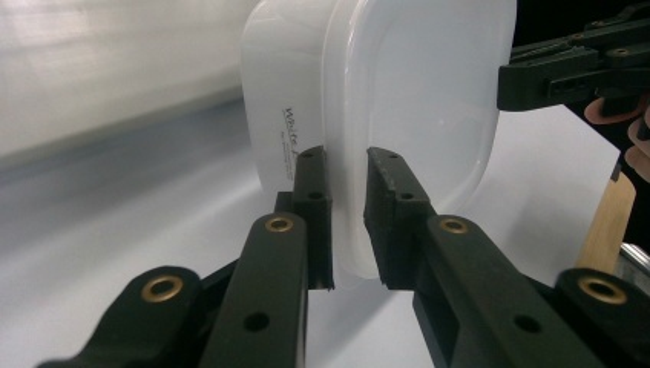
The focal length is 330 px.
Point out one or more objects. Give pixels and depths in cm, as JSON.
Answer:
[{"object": "container", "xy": [414, 115], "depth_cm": 15.2}]

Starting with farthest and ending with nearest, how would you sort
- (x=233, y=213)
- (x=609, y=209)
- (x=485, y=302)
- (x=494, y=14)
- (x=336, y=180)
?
(x=609, y=209), (x=233, y=213), (x=494, y=14), (x=336, y=180), (x=485, y=302)

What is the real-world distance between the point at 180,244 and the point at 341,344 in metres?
0.10

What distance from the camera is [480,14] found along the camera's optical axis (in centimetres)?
14.7

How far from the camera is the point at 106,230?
0.521 feet

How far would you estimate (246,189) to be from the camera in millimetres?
198

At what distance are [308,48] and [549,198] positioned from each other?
0.28m

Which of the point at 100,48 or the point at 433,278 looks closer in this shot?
the point at 433,278

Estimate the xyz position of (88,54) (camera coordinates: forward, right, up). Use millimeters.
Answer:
(195, -140, 77)

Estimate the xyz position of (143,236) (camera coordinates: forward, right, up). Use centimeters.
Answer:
(16.3, -9.0, -2.6)

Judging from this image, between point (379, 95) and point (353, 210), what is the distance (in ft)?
0.15

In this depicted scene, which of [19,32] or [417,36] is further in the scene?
[19,32]

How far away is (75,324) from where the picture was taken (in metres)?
0.14

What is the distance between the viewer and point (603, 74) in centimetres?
15.4

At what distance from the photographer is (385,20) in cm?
10.9

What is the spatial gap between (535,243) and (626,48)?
5.94 inches

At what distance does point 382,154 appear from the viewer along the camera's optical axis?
0.11 meters

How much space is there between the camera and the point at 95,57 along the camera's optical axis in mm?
195
